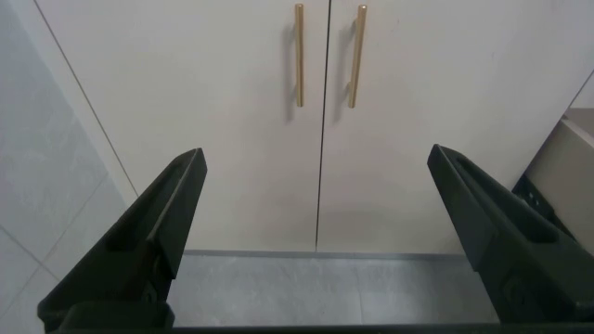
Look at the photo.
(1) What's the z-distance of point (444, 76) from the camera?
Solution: 16.8 inches
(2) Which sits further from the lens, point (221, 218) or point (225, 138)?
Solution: point (221, 218)
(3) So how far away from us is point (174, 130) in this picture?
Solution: 19.6 inches
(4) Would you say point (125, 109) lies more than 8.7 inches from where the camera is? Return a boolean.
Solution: true
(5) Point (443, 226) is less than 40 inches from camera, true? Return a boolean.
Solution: true
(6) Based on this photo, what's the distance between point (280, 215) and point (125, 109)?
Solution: 13.9 inches
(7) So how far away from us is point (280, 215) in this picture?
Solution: 25.8 inches
